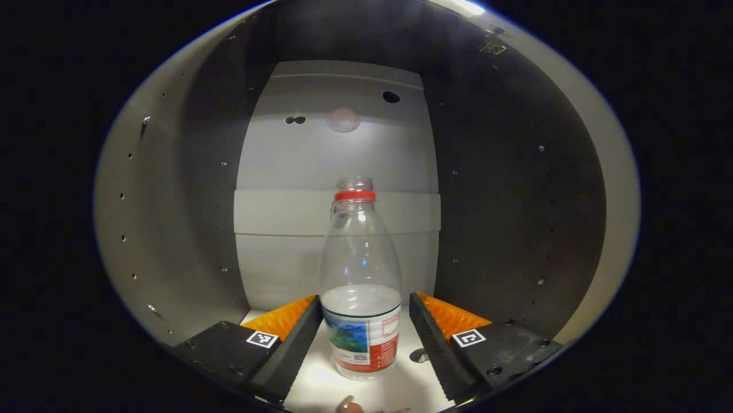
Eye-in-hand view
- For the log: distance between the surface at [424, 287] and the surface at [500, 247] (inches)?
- 6.9 in
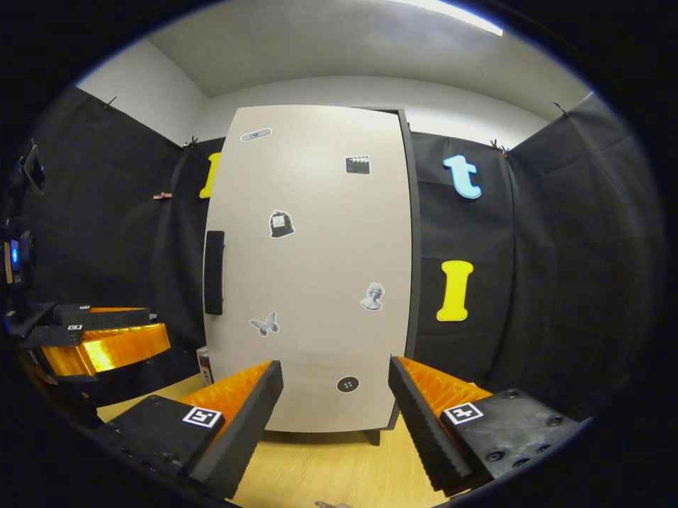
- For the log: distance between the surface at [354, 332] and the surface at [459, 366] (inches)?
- 34.9 in
